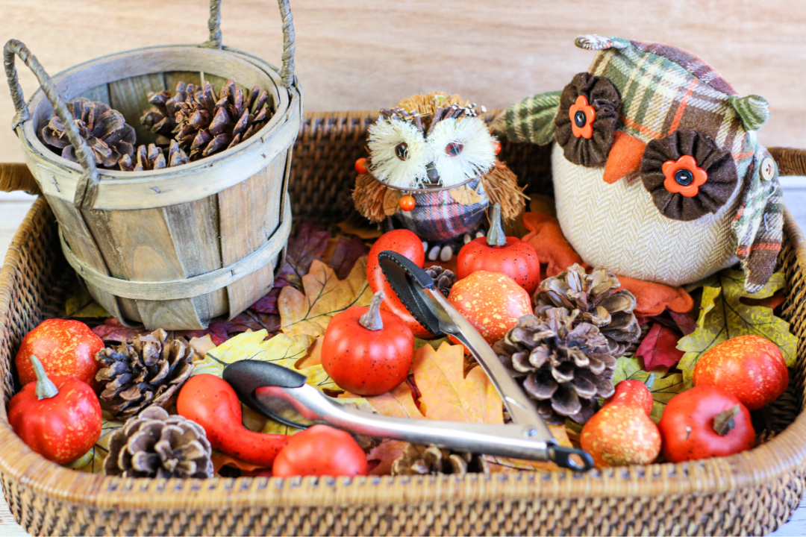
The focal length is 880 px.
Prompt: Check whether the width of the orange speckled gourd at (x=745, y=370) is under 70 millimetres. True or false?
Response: true

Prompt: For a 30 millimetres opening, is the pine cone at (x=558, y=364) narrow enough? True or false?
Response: false

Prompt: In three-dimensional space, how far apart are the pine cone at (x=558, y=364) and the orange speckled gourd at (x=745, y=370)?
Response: about 106 millimetres

